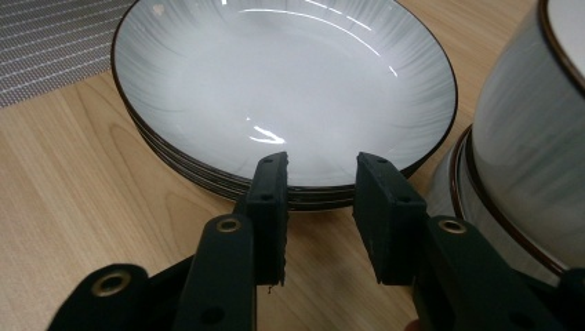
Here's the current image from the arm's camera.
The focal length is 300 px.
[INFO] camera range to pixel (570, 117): 60 millimeters.
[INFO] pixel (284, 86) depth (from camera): 188 millimeters.
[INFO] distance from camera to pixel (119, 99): 186 millimeters.
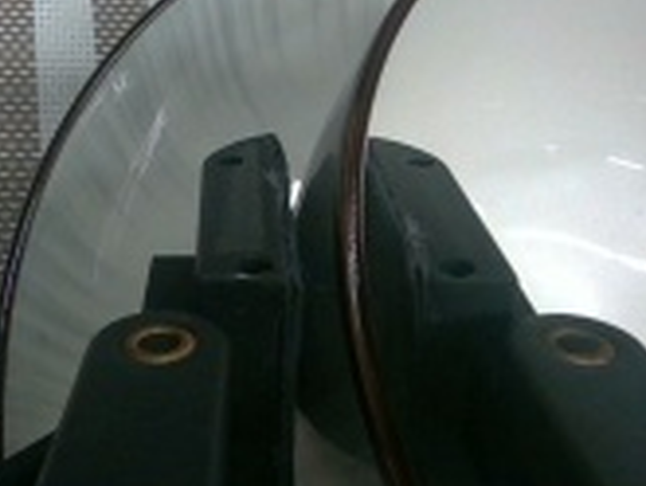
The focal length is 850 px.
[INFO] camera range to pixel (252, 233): 87 millimeters.
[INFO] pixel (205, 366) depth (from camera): 69 millimeters.
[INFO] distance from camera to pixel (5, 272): 132 millimeters.
